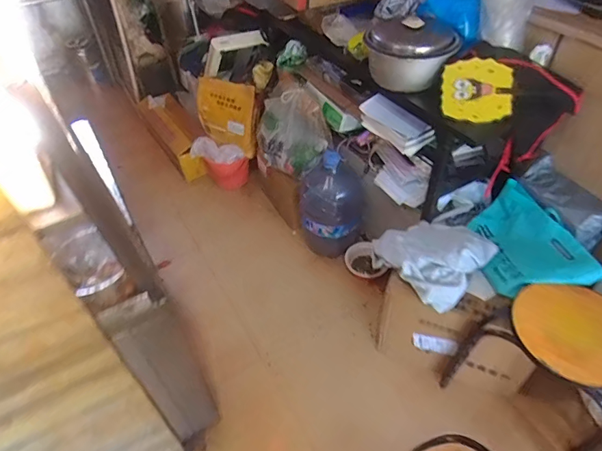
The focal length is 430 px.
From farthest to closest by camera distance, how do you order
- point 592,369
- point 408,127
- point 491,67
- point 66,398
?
point 408,127 > point 491,67 > point 592,369 > point 66,398

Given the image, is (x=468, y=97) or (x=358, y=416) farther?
(x=358, y=416)

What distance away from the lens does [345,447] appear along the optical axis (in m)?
1.24

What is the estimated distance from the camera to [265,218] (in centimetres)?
188.6

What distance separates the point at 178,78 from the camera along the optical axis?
2523 mm

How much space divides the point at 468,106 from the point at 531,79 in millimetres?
171

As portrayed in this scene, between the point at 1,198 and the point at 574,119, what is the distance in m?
1.23

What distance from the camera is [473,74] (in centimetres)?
109.5

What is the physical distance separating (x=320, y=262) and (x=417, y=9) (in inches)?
37.38

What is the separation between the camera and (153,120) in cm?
225.9

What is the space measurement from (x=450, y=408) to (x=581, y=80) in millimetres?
985

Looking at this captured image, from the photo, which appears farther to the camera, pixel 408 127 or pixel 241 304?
pixel 241 304

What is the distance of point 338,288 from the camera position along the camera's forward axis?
1.62m

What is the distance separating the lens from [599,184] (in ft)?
4.01

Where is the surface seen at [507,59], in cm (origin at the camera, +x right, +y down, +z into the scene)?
(51.9, -41.7, 107.7)

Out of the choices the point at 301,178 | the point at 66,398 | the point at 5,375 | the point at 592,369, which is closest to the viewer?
the point at 5,375

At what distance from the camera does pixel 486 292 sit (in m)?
1.17

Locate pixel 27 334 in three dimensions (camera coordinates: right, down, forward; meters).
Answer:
(-0.430, 0.171, 0.672)

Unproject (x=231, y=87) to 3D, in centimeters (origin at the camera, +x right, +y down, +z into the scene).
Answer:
(-29.4, -58.4, 181.4)

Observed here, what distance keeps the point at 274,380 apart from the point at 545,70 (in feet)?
3.79

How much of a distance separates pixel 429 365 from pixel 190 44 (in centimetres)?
165.6

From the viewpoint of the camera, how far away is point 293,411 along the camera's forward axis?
4.252 ft

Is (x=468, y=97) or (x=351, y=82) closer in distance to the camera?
(x=468, y=97)
